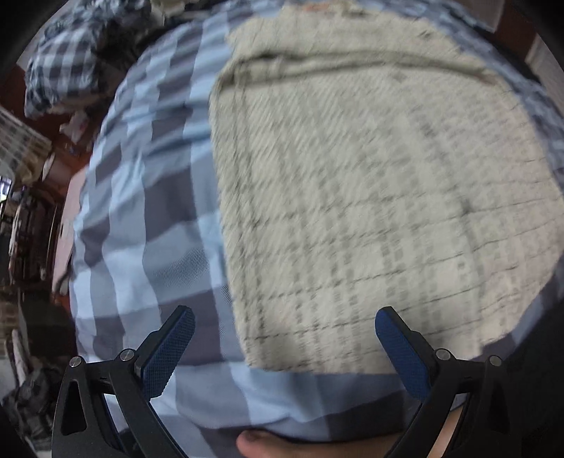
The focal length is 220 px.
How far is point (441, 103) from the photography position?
191mm

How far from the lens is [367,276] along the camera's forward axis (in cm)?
17.3

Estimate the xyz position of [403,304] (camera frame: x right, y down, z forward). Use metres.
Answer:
(0.102, 0.054, 0.163)

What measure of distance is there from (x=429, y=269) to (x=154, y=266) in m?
0.284

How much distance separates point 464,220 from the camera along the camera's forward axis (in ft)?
0.537

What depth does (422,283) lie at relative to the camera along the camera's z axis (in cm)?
16.5

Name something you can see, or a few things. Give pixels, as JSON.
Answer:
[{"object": "checked pillow", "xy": [63, 70]}]

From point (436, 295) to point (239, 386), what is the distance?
8.04 inches

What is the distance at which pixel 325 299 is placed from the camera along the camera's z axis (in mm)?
175

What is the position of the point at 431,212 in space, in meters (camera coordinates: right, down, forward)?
(0.140, -0.029, 0.173)

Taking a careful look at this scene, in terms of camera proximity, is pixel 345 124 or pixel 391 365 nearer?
pixel 391 365

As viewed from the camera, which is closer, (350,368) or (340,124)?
(350,368)

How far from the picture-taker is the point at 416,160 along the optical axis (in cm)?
18.3

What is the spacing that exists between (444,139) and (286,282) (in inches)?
9.52

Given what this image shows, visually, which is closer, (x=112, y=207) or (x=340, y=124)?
(x=340, y=124)

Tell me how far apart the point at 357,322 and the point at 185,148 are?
0.281 m

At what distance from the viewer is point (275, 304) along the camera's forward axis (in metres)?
0.181

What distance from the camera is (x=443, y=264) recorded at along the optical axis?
0.539 feet
